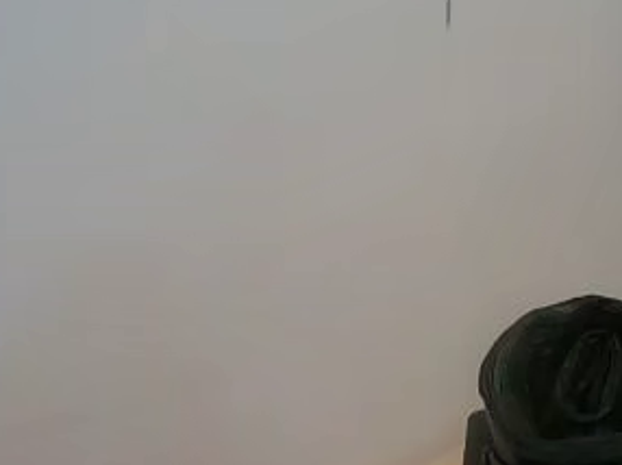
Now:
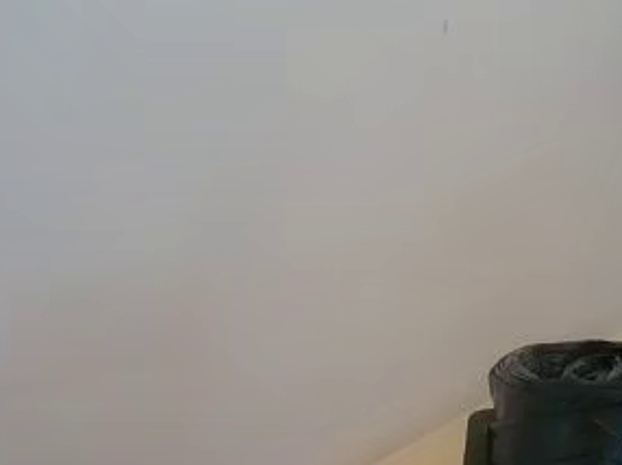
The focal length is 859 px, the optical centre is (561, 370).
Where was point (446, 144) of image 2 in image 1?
[447, 182]
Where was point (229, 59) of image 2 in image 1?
[238, 111]
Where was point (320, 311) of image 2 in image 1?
[328, 346]
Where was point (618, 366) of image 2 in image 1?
moved
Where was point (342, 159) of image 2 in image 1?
[347, 201]
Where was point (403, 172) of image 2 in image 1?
[405, 211]
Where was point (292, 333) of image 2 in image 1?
[301, 367]
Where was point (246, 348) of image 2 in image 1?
[257, 383]
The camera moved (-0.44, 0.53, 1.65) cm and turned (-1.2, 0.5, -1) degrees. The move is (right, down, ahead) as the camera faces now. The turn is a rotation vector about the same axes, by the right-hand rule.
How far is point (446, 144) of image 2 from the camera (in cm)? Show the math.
Same point in image 1: (447, 182)
Lens distortion: small
Without the rotation = (447, 182) rotated by (1.2, -0.5, 1) degrees = (442, 161)
Parallax in y = 161 - 144 = 17 px
Pixels from centre = 161 - 370 = -209 px
Depth = (focal length * move down - pixels from centre * move ahead) / parallax = (859 * 0.53 - (-209) * 1.65) / 17 = (455.27 - (-344.85)) / 17 = 800.12 / 17 = 47.1 cm
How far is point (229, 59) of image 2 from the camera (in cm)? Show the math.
Same point in image 1: (238, 111)
Lens distortion: small
Without the rotation = (238, 111) rotated by (1.2, -0.5, 1) degrees = (232, 85)
Parallax in y = 85 - 59 = 26 px
Pixels from centre = 85 - 370 = -285 px
Depth = (focal length * move down - pixels from centre * move ahead) / parallax = (859 * 0.53 - (-285) * 1.65) / 26 = (455.27 - (-470.25)) / 26 = 925.52 / 26 = 35.6 cm
